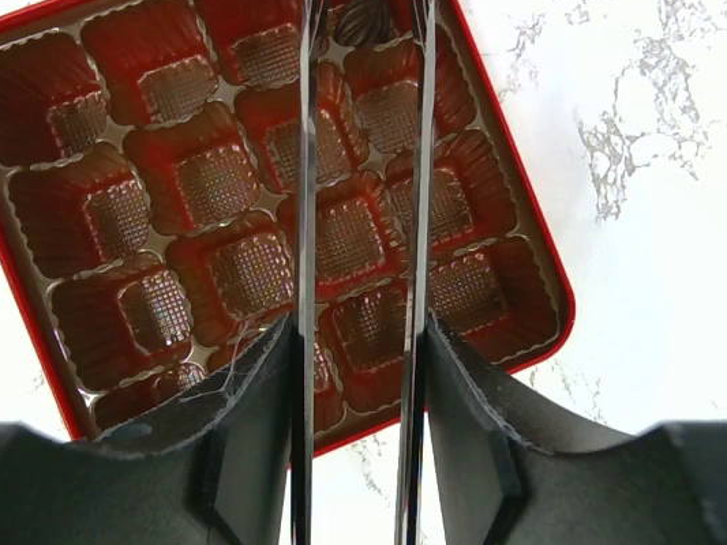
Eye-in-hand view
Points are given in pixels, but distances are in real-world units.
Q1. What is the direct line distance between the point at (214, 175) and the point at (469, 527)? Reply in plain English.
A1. The direct distance between the point at (214, 175) and the point at (469, 527) works out to 18.9 cm.

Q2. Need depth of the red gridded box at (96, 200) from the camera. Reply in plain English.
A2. The range from the camera to the red gridded box at (96, 200) is 23.3 cm.

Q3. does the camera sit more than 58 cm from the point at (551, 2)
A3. no

